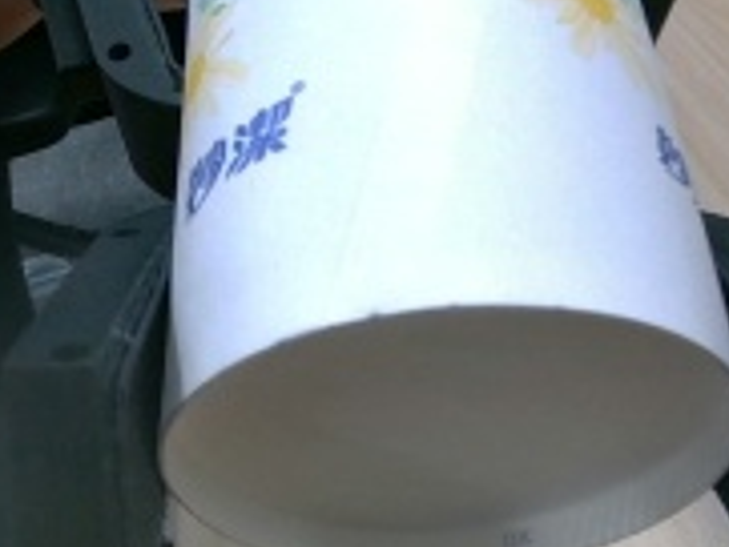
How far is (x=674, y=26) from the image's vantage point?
36.5 cm

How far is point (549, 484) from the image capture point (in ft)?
0.255

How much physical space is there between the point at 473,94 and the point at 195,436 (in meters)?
0.032

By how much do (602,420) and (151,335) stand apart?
0.035 m

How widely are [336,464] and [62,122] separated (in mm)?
363

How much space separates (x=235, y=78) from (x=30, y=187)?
5.255 ft

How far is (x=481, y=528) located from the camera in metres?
0.083

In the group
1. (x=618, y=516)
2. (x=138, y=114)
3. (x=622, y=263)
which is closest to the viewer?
(x=622, y=263)

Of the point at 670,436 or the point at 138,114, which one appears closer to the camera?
the point at 670,436

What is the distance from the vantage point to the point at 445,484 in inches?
3.00

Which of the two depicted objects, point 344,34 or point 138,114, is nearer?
point 344,34

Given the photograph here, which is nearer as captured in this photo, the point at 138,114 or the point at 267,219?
the point at 267,219

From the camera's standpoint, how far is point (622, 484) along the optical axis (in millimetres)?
79

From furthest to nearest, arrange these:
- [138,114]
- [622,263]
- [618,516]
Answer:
[138,114], [618,516], [622,263]

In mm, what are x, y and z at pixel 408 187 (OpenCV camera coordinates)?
(3, -6, 59)

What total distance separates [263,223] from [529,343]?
0.79 inches

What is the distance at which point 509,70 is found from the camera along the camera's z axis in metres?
0.064

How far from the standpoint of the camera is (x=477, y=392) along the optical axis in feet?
0.208

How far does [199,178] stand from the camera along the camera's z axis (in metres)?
0.070

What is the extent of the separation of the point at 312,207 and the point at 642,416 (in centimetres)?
3.1

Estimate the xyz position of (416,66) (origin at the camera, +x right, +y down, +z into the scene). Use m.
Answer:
(0.004, -0.015, 0.064)

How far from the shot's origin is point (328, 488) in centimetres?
7.6

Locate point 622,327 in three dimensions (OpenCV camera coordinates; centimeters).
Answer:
(1.7, 0.3, 5.8)
